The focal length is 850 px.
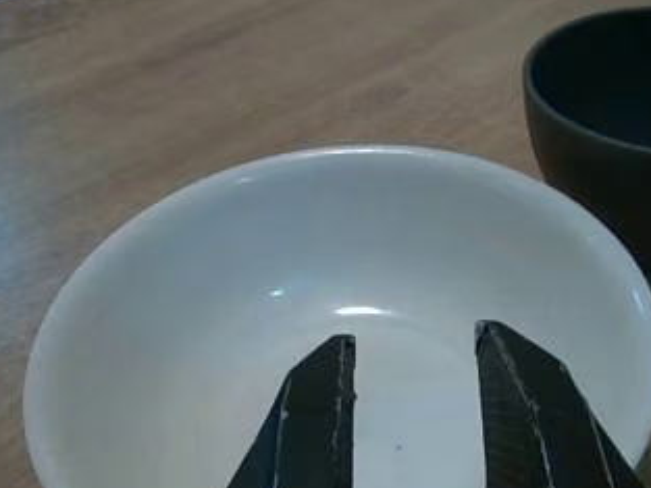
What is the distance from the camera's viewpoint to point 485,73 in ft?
1.34

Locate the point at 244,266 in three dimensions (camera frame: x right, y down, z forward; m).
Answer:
(-0.025, 0.007, 0.265)

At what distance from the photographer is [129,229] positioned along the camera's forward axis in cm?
25.4

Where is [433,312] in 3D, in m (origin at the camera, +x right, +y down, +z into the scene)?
(0.034, 0.021, 0.263)

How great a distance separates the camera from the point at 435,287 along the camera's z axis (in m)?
0.26

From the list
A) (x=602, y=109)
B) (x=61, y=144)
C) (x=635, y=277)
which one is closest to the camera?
(x=635, y=277)

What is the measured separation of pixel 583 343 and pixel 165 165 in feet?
0.70

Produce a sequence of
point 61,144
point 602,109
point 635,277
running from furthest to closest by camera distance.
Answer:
point 61,144
point 602,109
point 635,277

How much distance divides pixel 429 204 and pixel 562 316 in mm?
53

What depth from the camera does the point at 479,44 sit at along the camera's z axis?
1.419 ft

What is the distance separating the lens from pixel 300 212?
26.5 cm

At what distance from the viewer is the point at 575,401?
85 mm

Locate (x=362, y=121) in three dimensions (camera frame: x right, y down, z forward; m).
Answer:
(0.017, -0.055, 0.382)

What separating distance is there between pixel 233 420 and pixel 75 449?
4.8 centimetres

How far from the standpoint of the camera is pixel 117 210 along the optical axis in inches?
13.80

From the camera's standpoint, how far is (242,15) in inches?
19.31

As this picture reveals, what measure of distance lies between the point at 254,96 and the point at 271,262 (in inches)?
6.47

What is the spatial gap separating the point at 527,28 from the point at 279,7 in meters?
0.14

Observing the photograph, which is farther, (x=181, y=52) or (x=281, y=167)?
(x=181, y=52)

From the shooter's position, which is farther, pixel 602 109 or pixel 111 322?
pixel 602 109

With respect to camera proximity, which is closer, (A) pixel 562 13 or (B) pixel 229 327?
(B) pixel 229 327

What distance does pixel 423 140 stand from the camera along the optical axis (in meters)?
0.36

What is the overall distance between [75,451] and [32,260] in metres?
0.13
